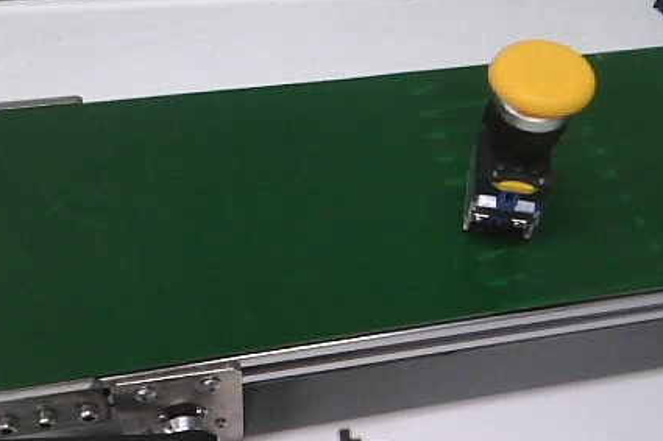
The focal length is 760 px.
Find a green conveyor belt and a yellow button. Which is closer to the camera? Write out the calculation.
Green conveyor belt: pixel (105, 239), depth ≈ 31.9 cm
Yellow button: pixel (545, 80), depth ≈ 28.2 cm
Compare the depths: 28.2 < 31.9
Closer to the camera: yellow button
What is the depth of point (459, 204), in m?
0.34
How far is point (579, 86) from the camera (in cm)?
28.1
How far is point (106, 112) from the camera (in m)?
0.36
